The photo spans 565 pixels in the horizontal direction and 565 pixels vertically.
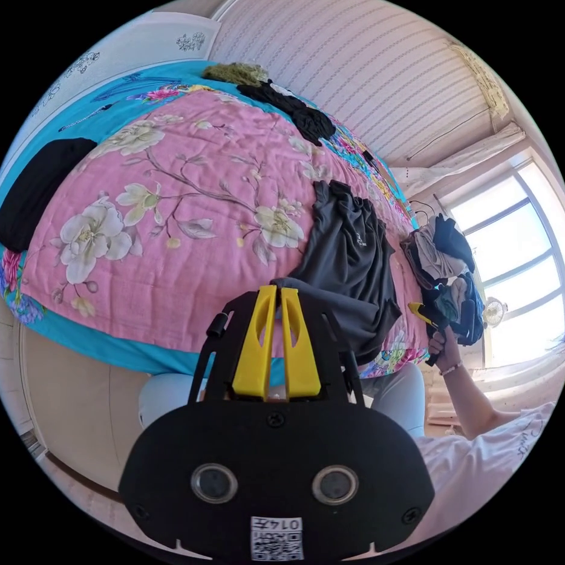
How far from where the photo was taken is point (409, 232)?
85.6 cm

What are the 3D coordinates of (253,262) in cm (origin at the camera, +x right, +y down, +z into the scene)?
(-4.5, -3.0, 25.8)

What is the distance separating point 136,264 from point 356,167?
1043 mm

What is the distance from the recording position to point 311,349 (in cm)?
7.5

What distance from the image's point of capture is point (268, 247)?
0.919 ft

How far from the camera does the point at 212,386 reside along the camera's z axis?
58 millimetres

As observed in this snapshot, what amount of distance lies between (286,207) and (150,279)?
0.270m

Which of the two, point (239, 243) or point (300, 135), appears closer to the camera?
point (239, 243)

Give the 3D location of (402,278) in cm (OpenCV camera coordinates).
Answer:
(45.9, -1.7, 55.6)

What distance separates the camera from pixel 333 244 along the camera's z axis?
1.201 feet

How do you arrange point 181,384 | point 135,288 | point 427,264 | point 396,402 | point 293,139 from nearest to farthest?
1. point 135,288
2. point 181,384
3. point 396,402
4. point 293,139
5. point 427,264

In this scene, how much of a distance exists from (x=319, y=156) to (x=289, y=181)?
28.4 centimetres

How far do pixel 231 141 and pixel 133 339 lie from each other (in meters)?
0.445

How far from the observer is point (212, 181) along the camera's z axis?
0.249 meters

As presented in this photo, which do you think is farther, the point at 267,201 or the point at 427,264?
the point at 427,264

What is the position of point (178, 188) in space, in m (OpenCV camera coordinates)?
(-0.162, -0.147, 0.212)

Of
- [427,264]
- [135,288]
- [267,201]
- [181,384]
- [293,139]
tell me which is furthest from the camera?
[427,264]

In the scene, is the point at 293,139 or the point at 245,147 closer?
the point at 245,147

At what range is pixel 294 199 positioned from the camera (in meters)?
0.350

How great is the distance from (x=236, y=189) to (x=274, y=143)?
0.277 meters

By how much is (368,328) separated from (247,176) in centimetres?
41.7

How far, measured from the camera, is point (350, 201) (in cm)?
44.8

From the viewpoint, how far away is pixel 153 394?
0.537ft
